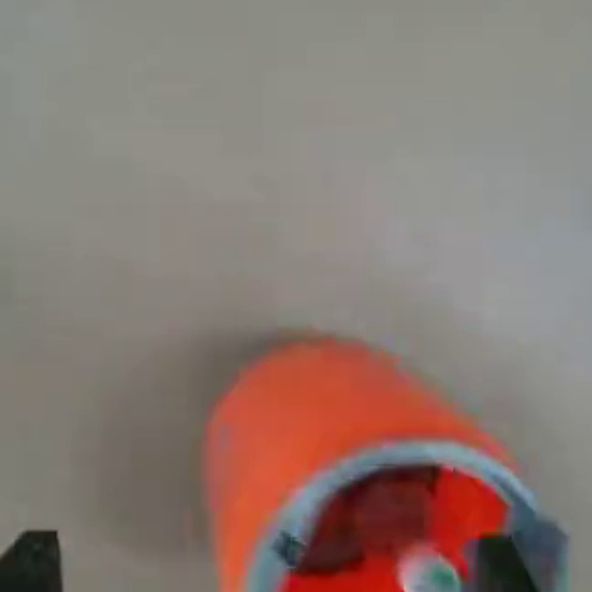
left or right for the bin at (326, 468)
right
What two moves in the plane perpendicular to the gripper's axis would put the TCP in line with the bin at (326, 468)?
1.3 cm right; 4.6 cm down.
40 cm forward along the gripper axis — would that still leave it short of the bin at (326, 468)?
No.
